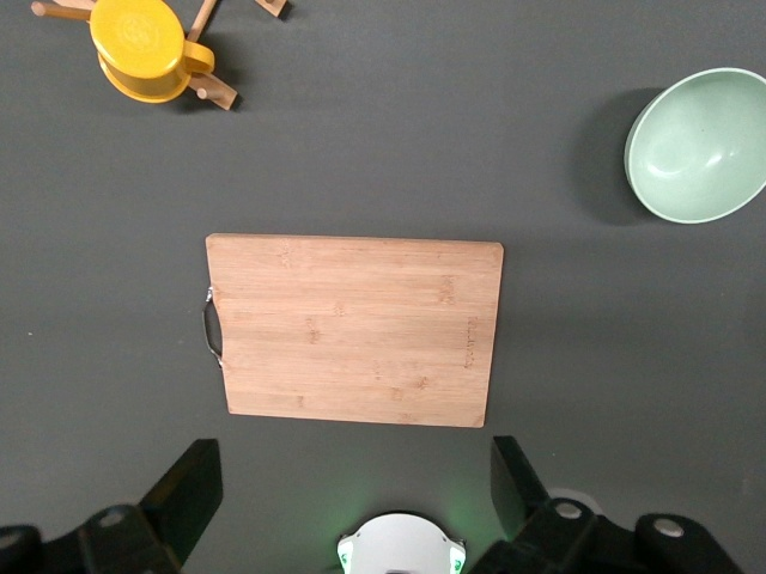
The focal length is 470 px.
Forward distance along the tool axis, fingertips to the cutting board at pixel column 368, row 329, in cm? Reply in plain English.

In the pointing direction, the distance still to close between the jaws and the cutting board is 38.3 centimetres.

